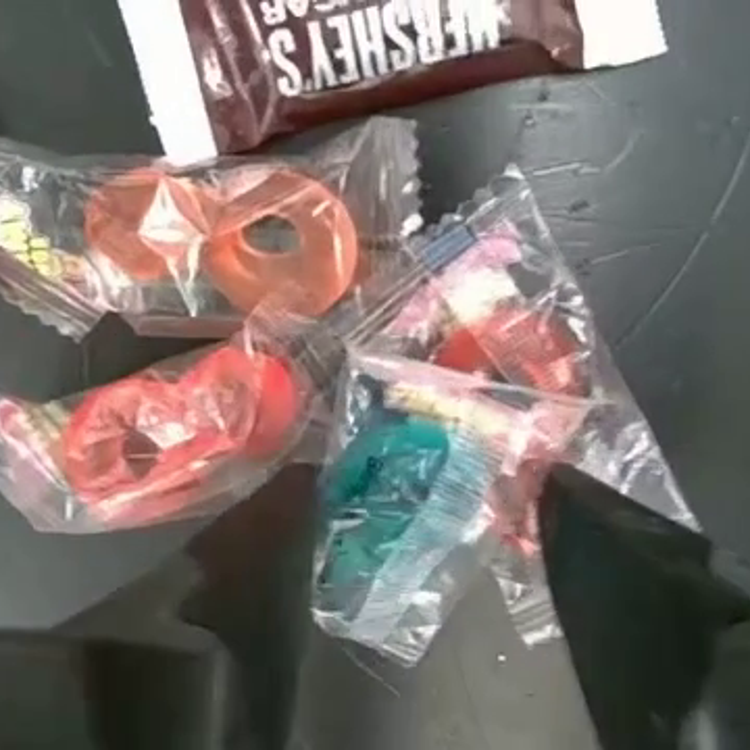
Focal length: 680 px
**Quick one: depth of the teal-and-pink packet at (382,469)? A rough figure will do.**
Approximately 0.10 meters.

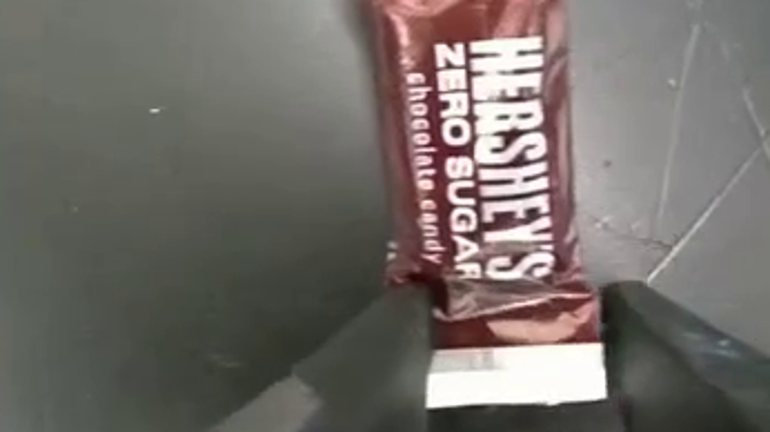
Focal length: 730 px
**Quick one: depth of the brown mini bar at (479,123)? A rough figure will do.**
Approximately 0.09 meters.

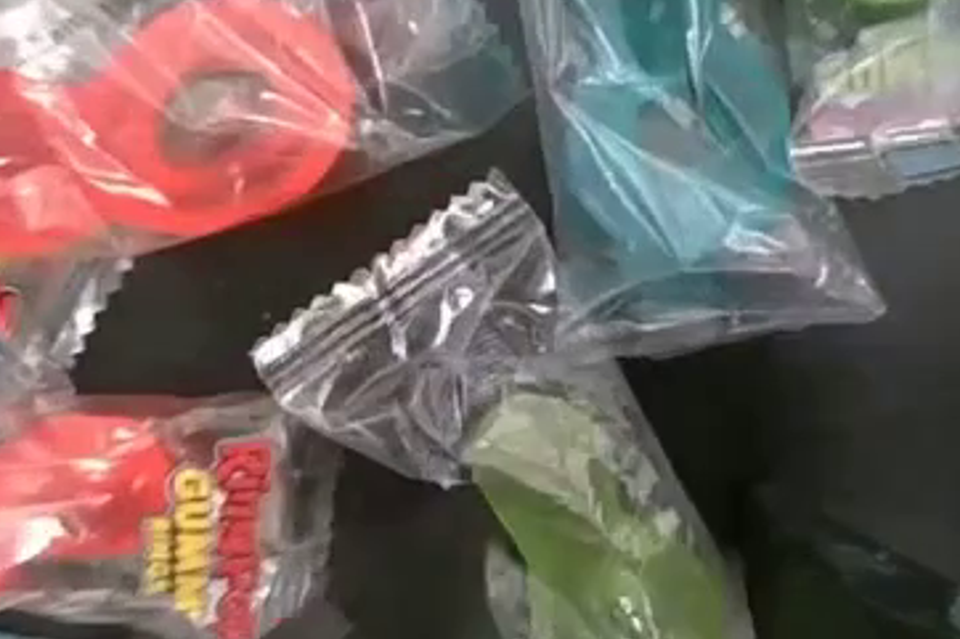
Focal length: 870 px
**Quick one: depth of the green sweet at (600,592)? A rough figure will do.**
Approximately 0.09 meters.

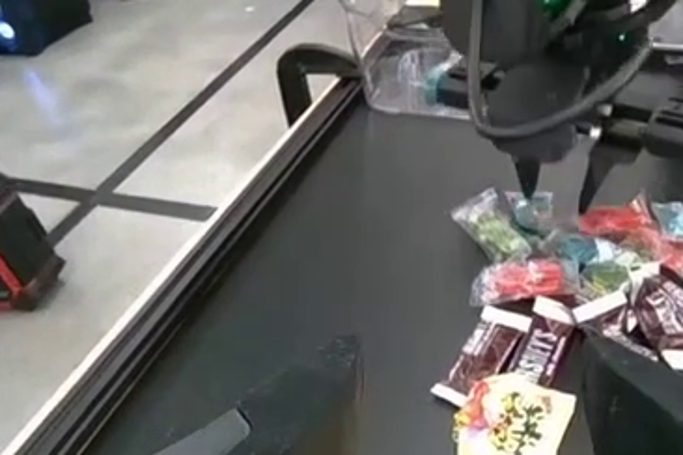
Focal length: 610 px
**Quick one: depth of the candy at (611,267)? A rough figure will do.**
Approximately 0.40 meters.

